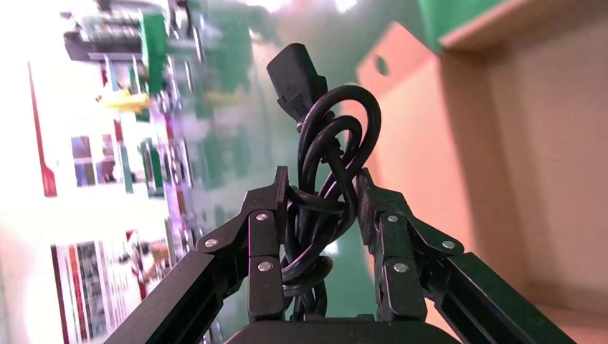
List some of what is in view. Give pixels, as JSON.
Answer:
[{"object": "plug", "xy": [295, 77]}]

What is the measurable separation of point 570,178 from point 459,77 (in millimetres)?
123

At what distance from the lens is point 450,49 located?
28.1 centimetres

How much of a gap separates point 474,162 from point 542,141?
54 millimetres

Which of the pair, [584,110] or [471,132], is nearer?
[584,110]

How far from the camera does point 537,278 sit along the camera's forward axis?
279mm

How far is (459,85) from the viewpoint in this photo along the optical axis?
0.289 m

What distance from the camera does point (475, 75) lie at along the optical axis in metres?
0.286

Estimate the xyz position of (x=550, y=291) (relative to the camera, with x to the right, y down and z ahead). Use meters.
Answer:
(0.216, 0.102, 0.272)

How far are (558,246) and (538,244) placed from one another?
0.014 m

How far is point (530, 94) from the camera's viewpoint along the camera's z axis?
0.261 m

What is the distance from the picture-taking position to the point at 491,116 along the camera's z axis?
28.5 cm

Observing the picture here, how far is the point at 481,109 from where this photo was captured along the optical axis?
287mm

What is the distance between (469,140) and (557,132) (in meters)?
0.065

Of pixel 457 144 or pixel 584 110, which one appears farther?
pixel 457 144

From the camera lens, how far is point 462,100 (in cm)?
28.9

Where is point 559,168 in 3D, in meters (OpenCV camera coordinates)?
(0.207, -0.006, 0.252)
